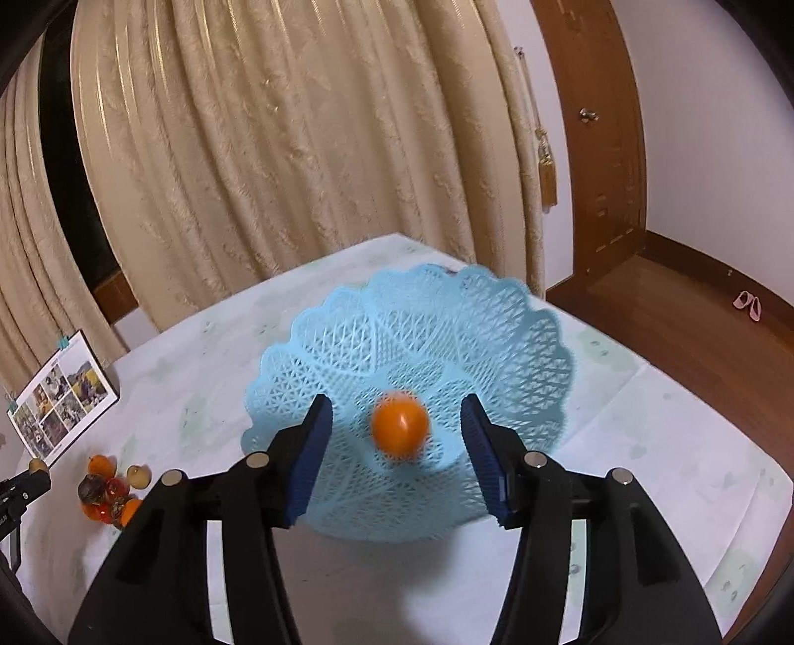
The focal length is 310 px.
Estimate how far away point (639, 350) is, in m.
1.081
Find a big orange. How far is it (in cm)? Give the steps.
Location: (399, 427)
Edges: (369, 425), (430, 425)
Size in pixels = 430 - 369 = 61 px
Real size ≈ 3.7 cm
Distance = focal length · real size / size in pixels = 310 · 3.7 / 61 = 18.8 cm
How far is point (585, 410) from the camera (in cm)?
18.0
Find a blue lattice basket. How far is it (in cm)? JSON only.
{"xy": [496, 347], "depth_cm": 23.1}
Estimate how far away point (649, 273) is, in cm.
149.1
